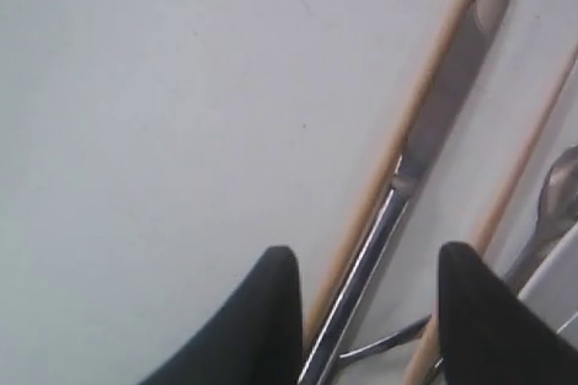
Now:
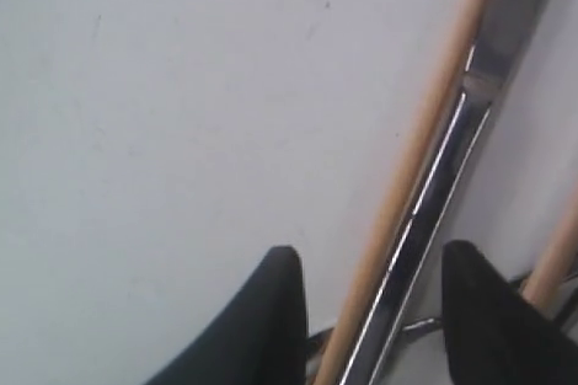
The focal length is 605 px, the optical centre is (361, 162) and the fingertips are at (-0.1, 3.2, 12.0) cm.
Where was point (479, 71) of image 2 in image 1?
[403, 174]
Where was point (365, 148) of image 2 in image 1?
[321, 224]
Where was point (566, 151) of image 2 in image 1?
[459, 232]
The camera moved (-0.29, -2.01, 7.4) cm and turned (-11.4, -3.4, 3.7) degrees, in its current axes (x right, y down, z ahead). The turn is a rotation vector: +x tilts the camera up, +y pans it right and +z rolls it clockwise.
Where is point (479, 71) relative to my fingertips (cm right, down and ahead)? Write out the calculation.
Match in image 1: (403, 174)
Lens distortion: small
Corrected for the turn = (403, 174) rotated by (11.4, 3.4, -3.7) degrees = (437, 48)
Shift in x = 437 − 479 = -42 px
Pixels from centre = 437 − 361 = 76 px
Depth = (focal length × move right − pixels from centre × move ahead) ÷ shift = (605 × (-0.29) − 76 × 7.4) ÷ (-42) = (-175.45 − 562.4) ÷ (-42) = -737.85 ÷ (-42) = 17.6 cm
Right of the camera = (x − centre x) × depth ÷ focal length = (479 − 361) × 17.6 ÷ 605 = 3.4 cm
Down from the camera = (y − centre y) × depth ÷ focal length = (71 − 162) × 17.6 ÷ 605 = -2.6 cm
Offset = (right, down, depth) − fingertips = (3.4, -2.6, 17.6) − (-0.1, 3.2, 12.0) = (3.5, -5.8, 5.6) cm
Would closing now pinch that exact spot? no
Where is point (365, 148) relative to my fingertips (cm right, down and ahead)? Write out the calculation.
Match in image 1: (321, 224)
Lens distortion: small
Corrected for the turn = (321, 224) rotated by (11.4, 3.4, -3.7) degrees = (357, 105)
Shift in y = 105 − 148 = -43 px
Pixels from centre = 105 − 162 = -57 px
Depth = (focal length × move down − pixels from centre × move ahead) ÷ shift = (605 × (-2.01) − (-57) × 7.4) ÷ (-43) = (-1216.05 − (-421.8)) ÷ (-43) = -794.25 ÷ (-43) = 18.5 cm
Right of the camera = (x − centre x) × depth ÷ focal length = (365 − 361) × 18.5 ÷ 605 = 0.1 cm
Down from the camera = (y − centre y) × depth ÷ focal length = (148 − 162) × 18.5 ÷ 605 = -0.4 cm
Offset = (right, down, depth) − fingertips = (0.1, -0.4, 18.5) − (-0.1, 3.2, 12.0) = (0.2, -3.6, 6.5) cm
Would closing now pinch that exact spot? no
